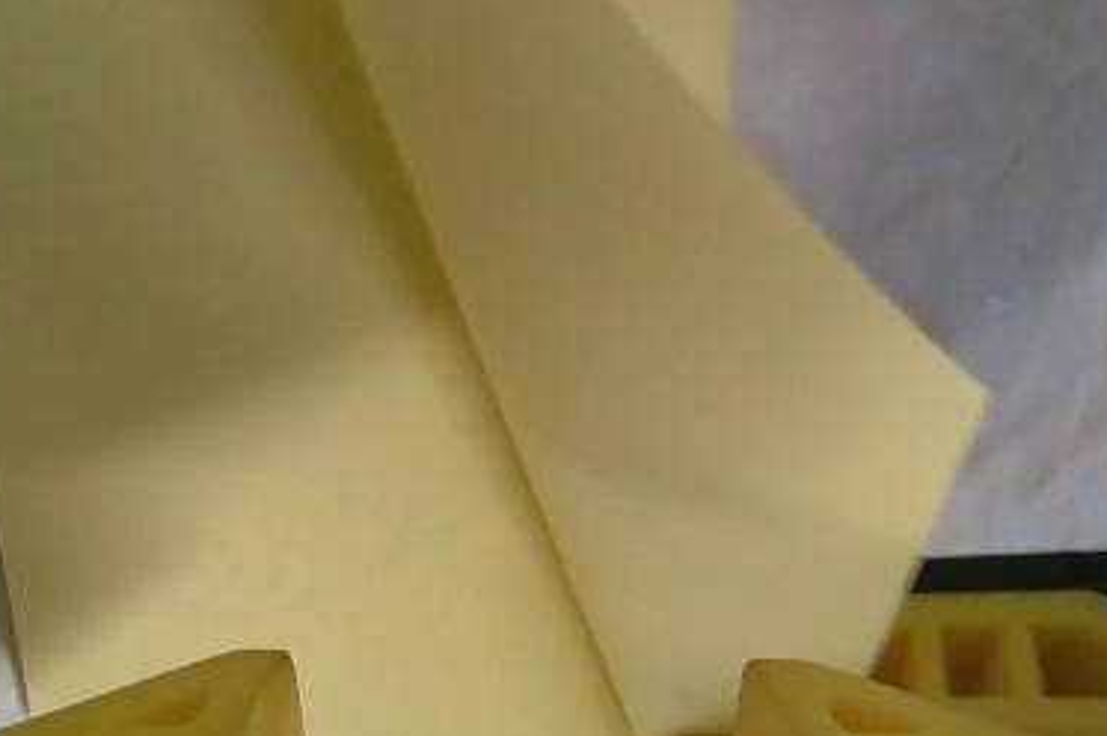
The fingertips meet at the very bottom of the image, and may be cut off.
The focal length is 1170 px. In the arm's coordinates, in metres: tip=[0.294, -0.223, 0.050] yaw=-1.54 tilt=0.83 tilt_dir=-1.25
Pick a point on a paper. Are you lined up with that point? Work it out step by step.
Paper: pixel (405, 345)
Spot straight below the gripper: (269, 573)
Error right in the image ≈ 0.018 m
Error up in the image ≈ 0.019 m
Image right, in the arm's axes = (cos(yaw), sin(yaw)) = (cos(-1.54), sin(-1.54)) = (0.031, -1.000)
Image up, in the arm's axes = (-sin(yaw), cos(yaw)) = (1.000, 0.031)
Move = error right × image right + error up × image up = 0.018 × (0.031, -1.000) + 0.019 × (1.000, 0.031) = (0.020, -0.017) m
Goal = tip + move = (0.294, -0.223) + (0.020, -0.017) = (0.314, -0.240) m
Length of the move = √(0.020² + (-0.017)²) = 0.026 m
Lined up (within 0.02 m)? 0.026 ≥ 0.02, so no
